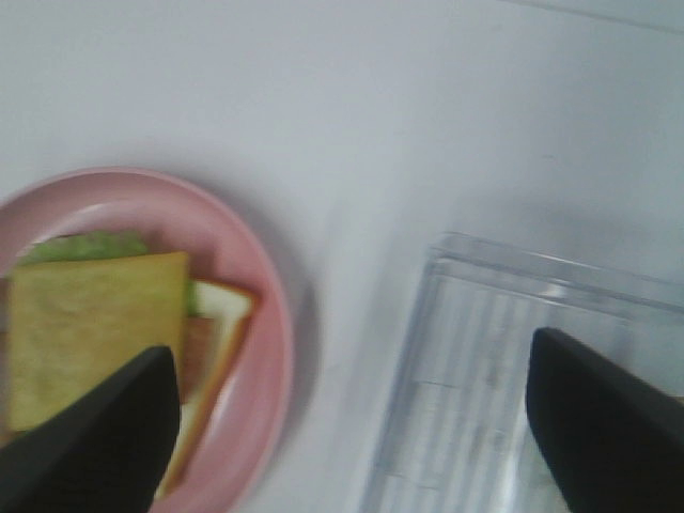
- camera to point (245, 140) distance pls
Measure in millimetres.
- 315 millimetres.
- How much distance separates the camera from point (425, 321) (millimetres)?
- 297 millimetres.
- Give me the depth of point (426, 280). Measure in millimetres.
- 300 millimetres.
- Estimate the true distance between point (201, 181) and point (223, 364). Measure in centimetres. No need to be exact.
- 11 centimetres.
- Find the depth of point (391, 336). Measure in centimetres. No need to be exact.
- 30 centimetres.
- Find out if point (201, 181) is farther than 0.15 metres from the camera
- Yep.
